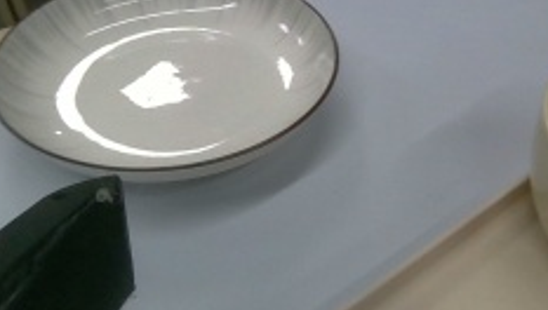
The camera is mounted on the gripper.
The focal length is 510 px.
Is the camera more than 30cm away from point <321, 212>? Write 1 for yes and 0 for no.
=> 0
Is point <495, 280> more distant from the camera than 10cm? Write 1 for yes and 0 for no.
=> 1
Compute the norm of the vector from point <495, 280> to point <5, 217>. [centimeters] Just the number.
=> 21.7
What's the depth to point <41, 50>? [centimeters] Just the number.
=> 29.5
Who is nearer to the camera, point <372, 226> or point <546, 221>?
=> point <546, 221>
